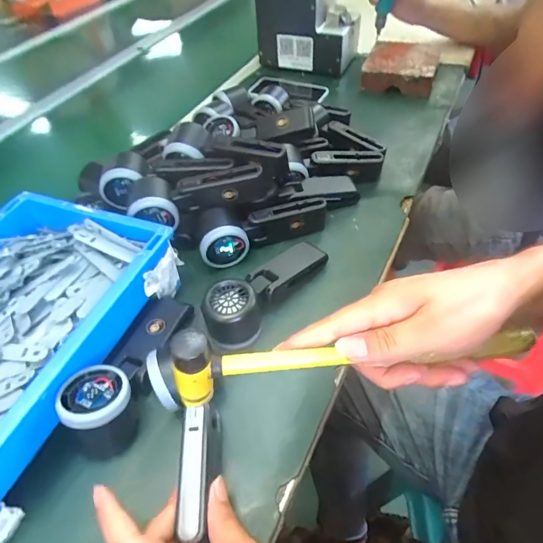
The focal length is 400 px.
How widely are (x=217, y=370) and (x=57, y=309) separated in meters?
0.206

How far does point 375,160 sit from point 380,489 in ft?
2.234

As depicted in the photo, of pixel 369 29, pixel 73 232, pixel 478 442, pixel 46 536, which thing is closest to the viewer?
pixel 46 536

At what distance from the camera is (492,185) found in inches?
30.96

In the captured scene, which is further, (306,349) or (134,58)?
(134,58)

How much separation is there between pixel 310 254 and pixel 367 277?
7.8cm

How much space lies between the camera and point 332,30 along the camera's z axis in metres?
0.808

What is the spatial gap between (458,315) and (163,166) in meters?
0.394

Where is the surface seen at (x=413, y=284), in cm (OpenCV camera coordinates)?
(9.7, 0.9, 27.3)

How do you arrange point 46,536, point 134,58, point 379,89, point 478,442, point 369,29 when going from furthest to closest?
1. point 134,58
2. point 369,29
3. point 379,89
4. point 478,442
5. point 46,536

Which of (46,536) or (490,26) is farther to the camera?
(490,26)

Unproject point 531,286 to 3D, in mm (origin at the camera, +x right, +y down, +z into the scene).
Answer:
(184, 11, 282)

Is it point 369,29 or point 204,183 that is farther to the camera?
point 369,29

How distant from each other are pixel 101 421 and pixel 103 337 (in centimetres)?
8.5

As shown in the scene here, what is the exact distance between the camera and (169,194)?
1.592 ft

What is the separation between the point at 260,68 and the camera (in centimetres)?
88.7

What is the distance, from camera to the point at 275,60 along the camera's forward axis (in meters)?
0.900

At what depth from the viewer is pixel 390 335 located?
0.265 metres

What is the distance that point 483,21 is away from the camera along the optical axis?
828 millimetres

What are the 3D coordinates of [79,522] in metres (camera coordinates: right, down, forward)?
(-0.158, 0.207, 0.329)

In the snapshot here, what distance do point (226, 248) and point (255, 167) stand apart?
0.101m

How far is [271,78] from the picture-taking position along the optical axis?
87.5 centimetres

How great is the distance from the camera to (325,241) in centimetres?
52.0
